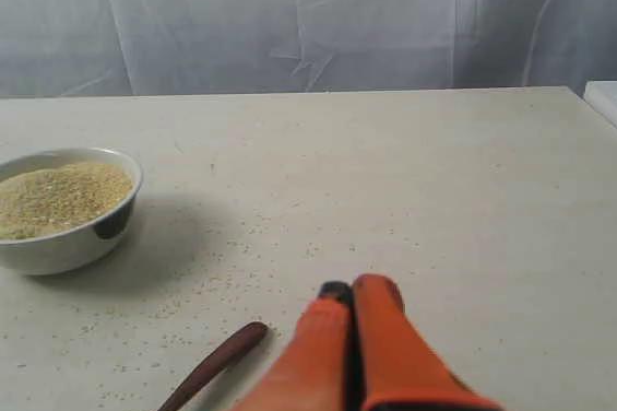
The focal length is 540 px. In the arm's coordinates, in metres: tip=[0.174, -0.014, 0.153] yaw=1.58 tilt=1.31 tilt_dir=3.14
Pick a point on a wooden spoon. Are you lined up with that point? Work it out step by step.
Wooden spoon: at (193, 385)
Going straight down, the gripper lands: below the image
Error right in the image ≈ -0.075 m
Error up in the image ≈ 0.101 m
Image right, in the arm's axes = (cos(yaw), sin(yaw)) = (cos(1.58), sin(1.58)) = (-0.009, 1.000)
Image up, in the arm's axes = (-sin(yaw), cos(yaw)) = (-1.000, -0.009)
Move = error right * image right + error up * image up = -0.075 * (-0.009, 1.000) + 0.101 * (-1.000, -0.009) = (-0.100, -0.076) m
Goal = tip + move = (0.174, -0.014) + (-0.100, -0.076) = (0.074, -0.090) m
Length of the move = sqrt((-0.100)^2 + (-0.076)^2) = 0.126 m
Lined up (within 0.02 m)? 0.126 >= 0.02, so no
